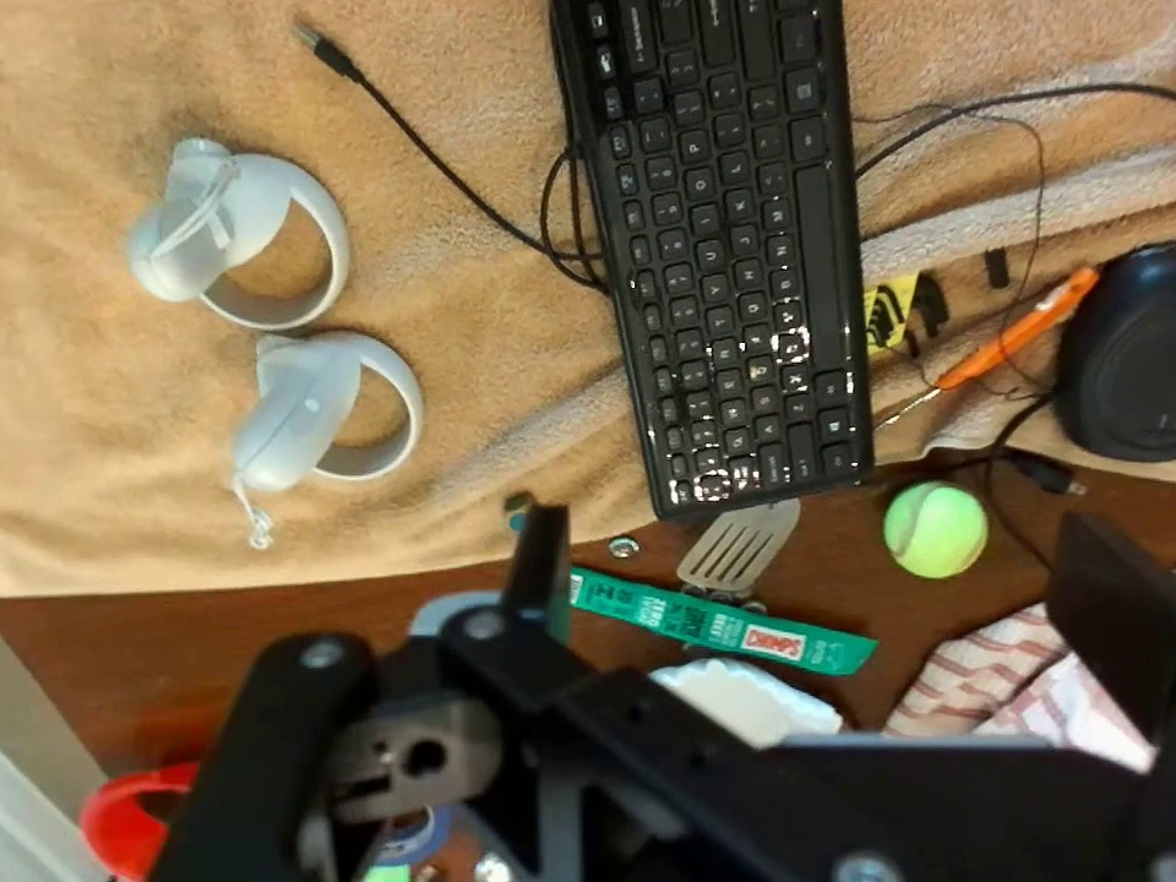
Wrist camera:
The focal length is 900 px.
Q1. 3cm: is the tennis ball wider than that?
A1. Yes.

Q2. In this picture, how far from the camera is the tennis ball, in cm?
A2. It's about 57.1cm away.

